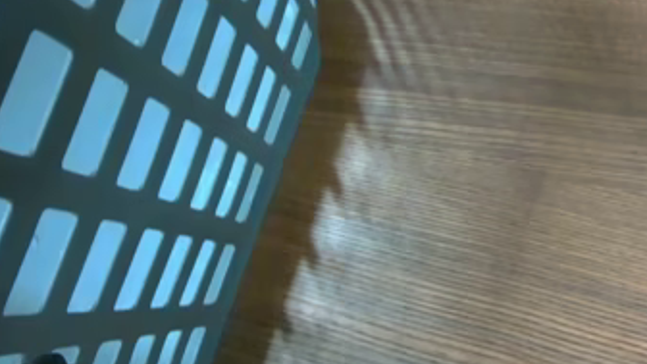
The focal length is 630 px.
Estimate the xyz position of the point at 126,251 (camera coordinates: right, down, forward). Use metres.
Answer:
(-0.058, 0.021, 0.198)

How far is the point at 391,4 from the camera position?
339 millimetres

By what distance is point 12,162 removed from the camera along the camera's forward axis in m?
0.147

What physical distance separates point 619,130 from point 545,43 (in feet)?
0.190

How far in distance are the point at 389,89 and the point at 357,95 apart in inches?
0.71

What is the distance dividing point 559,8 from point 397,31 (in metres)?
0.086

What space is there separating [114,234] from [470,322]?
169 mm

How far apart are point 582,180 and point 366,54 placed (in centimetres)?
13.1

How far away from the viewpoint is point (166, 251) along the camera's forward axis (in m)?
0.224

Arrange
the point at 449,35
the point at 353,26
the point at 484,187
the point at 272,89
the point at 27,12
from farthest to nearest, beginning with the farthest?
the point at 353,26 → the point at 449,35 → the point at 484,187 → the point at 272,89 → the point at 27,12

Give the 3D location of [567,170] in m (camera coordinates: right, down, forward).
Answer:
(0.117, -0.005, 0.287)

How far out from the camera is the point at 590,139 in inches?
11.27

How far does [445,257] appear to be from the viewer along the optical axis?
0.298m

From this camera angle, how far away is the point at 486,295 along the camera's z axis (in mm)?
288

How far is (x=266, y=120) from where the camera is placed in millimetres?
277

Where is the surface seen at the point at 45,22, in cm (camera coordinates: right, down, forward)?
(-6.0, -3.5, 14.5)

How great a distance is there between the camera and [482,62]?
314mm

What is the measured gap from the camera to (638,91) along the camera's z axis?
28.3 centimetres

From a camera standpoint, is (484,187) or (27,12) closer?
(27,12)

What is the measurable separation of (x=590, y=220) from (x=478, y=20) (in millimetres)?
119

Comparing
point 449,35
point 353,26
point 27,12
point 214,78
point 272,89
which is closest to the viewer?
point 27,12

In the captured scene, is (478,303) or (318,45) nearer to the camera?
(478,303)
